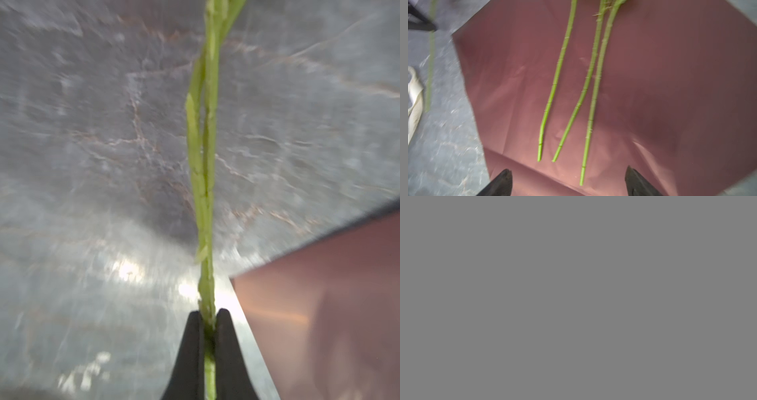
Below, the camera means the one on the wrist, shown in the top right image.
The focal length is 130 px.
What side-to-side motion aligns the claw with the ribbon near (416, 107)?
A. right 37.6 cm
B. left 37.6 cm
B.
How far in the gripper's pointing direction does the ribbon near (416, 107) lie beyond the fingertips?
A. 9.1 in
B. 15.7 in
A.
